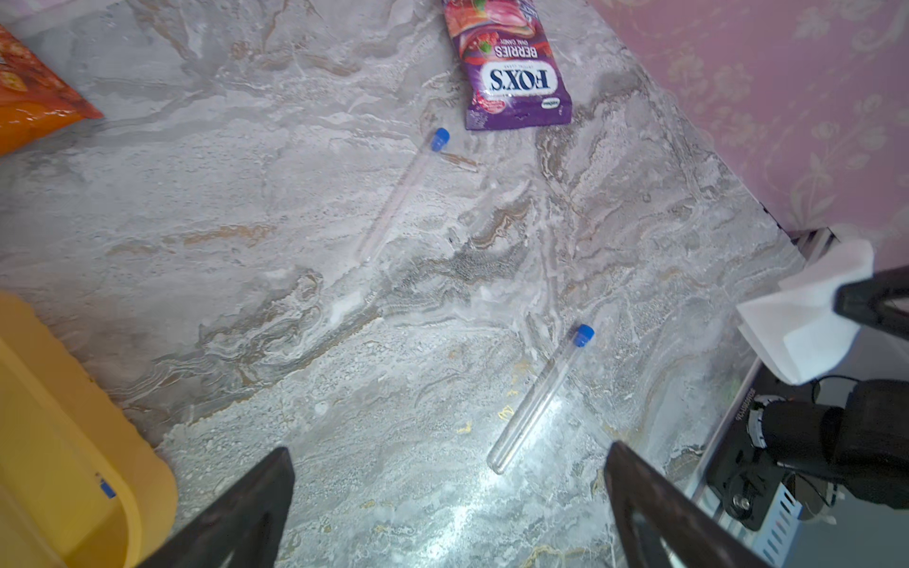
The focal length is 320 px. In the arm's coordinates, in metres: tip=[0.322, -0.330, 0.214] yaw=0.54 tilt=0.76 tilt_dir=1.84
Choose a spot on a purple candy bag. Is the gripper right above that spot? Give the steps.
Purple candy bag: pixel (512, 73)
Spot straight below the gripper: (396, 398)
Gap right in the image ≈ 0.112 m
Gap up in the image ≈ 0.317 m
Image right, in the arm's axes = (cos(yaw), sin(yaw)) = (cos(0.54), sin(0.54)) = (0.858, 0.514)
Image up, in the arm's axes = (-sin(yaw), cos(yaw)) = (-0.514, 0.858)
Move = gap right · image right + gap up · image up = 0.112 · (0.858, 0.514) + 0.317 · (-0.514, 0.858) = (-0.067, 0.330) m
Target = tip + move = (0.322, -0.330) + (-0.067, 0.330) = (0.255, 0.000) m
Distance to move = √((-0.067)² + 0.330²) = 0.337 m
Lined up (within 0.02 m)? 0.337 ≥ 0.02, so no
